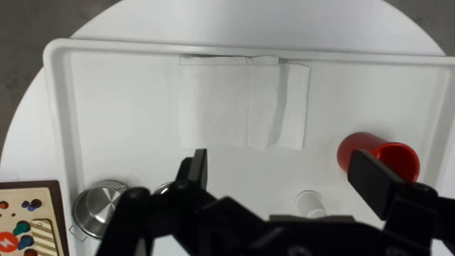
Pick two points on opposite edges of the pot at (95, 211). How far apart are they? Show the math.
Physical size: about 9.7 cm
Edge pixels: (82, 231), (108, 179)
Apparent size = sqrt((108 - 82)^2 + (231 - 179)^2) = 58 px
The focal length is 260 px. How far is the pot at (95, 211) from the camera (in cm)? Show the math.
Depth = focal length * physical size / apparent size = 260 * 9.7 / 58 = 43.5 cm
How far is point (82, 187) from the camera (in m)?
0.451
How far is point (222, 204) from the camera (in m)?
0.095
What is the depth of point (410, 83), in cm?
42.5
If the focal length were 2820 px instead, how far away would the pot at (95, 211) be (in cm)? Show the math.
Depth = focal length * physical size / apparent size = 2820 * 9.7 / 58 = 471.6 cm
